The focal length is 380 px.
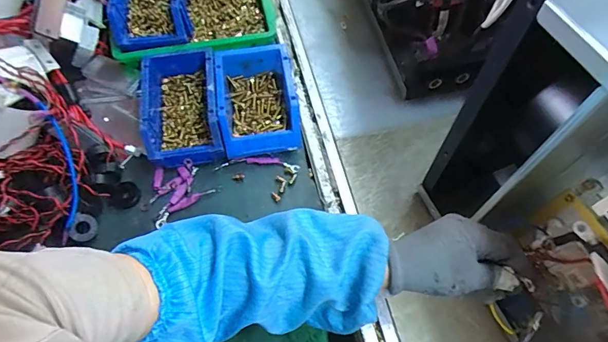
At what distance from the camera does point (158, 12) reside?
0.593m

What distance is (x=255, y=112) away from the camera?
22.23 inches

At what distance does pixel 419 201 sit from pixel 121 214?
41.4 cm

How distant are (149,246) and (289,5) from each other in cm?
61.2

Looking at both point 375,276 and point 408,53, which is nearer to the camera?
point 375,276

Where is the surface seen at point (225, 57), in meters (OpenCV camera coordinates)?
(-0.115, -0.167, 0.560)

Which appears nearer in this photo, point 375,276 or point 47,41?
point 375,276

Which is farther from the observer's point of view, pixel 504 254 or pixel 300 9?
pixel 300 9

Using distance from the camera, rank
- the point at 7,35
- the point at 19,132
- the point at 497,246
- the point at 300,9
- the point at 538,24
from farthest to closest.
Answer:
the point at 300,9
the point at 7,35
the point at 19,132
the point at 497,246
the point at 538,24

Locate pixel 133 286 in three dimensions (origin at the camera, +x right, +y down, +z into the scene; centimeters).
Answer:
(-12.7, 8.7, 28.1)

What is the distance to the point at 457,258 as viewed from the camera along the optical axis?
329mm

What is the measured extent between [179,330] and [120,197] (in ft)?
0.914

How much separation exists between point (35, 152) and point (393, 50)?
22.35 inches

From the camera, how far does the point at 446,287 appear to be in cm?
33.3

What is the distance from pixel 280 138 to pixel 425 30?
1.033 ft

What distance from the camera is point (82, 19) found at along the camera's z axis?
1.996ft

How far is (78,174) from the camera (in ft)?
1.600

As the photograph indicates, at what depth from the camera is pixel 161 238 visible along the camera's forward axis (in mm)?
322

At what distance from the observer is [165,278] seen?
307mm

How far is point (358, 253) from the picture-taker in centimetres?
33.7

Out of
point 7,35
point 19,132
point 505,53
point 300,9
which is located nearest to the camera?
point 505,53

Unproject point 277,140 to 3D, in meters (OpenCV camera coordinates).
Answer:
(-0.037, -0.043, 0.533)

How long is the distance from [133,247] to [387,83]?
50.0 centimetres
